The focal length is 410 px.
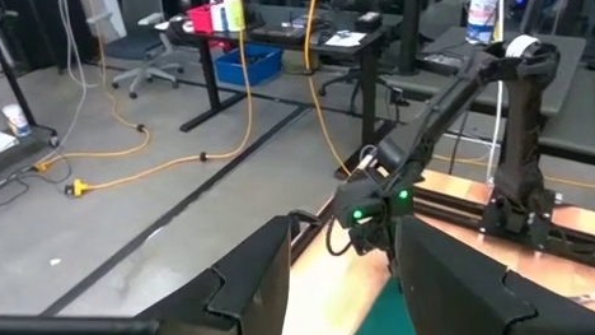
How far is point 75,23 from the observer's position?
14.581 feet

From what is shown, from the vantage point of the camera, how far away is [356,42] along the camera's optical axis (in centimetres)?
218.2

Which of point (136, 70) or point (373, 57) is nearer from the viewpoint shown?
point (373, 57)

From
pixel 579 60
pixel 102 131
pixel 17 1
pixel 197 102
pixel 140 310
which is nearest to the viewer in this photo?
pixel 579 60

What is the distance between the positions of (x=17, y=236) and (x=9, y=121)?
118.6 cm

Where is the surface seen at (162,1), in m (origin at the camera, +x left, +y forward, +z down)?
(1.201, 3.613, -1.467)

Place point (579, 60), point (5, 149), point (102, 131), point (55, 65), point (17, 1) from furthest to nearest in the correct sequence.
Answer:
point (55, 65) → point (17, 1) → point (102, 131) → point (5, 149) → point (579, 60)

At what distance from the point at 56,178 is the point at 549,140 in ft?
9.572

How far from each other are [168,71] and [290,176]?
2254mm

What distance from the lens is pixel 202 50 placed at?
124.74 inches

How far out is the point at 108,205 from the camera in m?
2.518

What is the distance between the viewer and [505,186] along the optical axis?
2.634 ft

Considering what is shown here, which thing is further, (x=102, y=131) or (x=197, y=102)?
(x=197, y=102)

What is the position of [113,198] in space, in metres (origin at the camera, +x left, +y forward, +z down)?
(1.157, 2.579, 0.192)

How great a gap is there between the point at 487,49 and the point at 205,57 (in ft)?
9.359

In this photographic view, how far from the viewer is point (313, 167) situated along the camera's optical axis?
2.712 meters

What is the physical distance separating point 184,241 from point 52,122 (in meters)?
2.212

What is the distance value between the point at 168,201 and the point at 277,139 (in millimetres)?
948

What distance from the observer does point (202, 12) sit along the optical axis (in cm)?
261.6

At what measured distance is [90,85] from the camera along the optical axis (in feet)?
13.947

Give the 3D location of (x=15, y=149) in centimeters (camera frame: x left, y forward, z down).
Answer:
(207.3, 299.1, -13.2)

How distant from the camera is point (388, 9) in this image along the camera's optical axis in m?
3.192

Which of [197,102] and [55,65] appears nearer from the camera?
[197,102]
